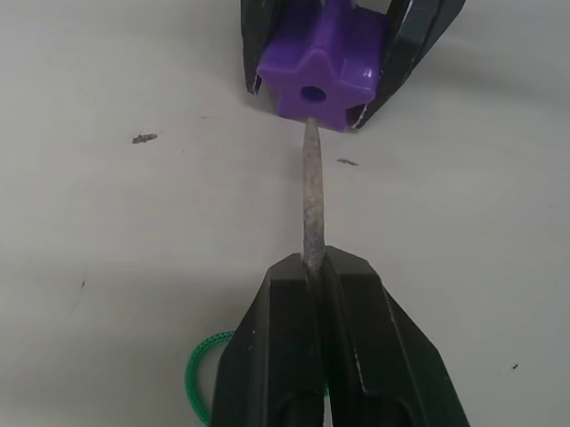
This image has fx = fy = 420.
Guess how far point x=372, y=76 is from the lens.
112 millimetres
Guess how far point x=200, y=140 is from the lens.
128 millimetres
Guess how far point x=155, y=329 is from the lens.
107 millimetres
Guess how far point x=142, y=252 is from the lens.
114 millimetres
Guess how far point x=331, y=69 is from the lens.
108 millimetres
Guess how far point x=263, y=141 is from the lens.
129 millimetres
